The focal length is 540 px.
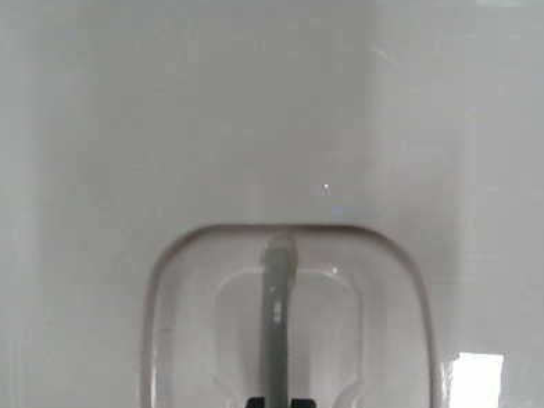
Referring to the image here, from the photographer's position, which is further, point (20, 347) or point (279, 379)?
point (20, 347)

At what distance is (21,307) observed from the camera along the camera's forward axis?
18.0cm

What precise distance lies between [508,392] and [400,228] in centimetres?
6.1

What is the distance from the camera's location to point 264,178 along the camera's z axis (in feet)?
0.545

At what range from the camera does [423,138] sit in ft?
0.518

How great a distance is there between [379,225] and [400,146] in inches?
0.96

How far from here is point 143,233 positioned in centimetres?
17.3

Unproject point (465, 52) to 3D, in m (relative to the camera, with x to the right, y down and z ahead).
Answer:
(0.056, -0.044, 0.155)

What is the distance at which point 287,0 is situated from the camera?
16.2 cm

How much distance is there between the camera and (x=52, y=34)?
6.86 inches

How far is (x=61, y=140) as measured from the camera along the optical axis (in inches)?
6.90

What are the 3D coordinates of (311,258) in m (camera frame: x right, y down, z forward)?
(0.013, 0.017, 0.167)

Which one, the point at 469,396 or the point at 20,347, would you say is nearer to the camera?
the point at 469,396

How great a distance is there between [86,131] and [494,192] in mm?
126

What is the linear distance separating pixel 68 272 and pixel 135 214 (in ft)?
0.097

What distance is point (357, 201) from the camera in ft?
0.531

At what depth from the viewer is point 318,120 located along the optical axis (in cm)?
16.3

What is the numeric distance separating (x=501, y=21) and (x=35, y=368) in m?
0.181

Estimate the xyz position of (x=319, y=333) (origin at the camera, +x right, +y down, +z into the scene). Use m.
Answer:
(0.015, 0.041, 0.167)

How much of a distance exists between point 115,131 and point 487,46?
0.114 meters
